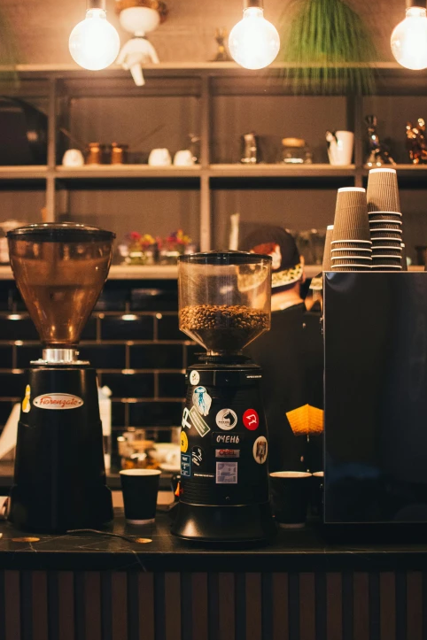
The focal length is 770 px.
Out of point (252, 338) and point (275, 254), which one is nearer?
point (252, 338)

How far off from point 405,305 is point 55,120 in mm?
2168

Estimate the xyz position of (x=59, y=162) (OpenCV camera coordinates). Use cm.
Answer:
(-65, -67, 327)

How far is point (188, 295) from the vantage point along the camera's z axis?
153 cm

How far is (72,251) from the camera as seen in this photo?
158 centimetres

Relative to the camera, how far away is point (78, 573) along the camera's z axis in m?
1.35

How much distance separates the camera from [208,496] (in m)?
1.39

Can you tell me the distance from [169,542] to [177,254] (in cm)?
185

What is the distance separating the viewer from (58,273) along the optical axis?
62.4 inches

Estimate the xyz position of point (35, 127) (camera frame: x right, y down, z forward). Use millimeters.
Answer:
(-732, -793, 3168)

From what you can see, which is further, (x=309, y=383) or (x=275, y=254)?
(x=275, y=254)

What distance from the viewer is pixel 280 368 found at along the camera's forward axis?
208 cm

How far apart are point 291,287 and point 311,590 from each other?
43.5 inches

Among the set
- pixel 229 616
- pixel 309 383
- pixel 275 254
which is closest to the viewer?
pixel 229 616

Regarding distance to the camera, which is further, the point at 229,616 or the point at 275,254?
the point at 275,254

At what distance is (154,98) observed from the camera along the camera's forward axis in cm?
346

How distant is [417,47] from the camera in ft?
7.11

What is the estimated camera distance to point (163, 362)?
137 inches

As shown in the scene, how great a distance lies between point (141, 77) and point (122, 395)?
1369 mm

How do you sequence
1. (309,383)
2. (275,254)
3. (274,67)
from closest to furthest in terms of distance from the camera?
(309,383)
(275,254)
(274,67)

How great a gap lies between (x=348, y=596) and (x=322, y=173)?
2070 millimetres

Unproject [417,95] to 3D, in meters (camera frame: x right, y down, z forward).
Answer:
(0.90, -0.99, 3.39)

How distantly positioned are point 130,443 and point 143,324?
727 millimetres
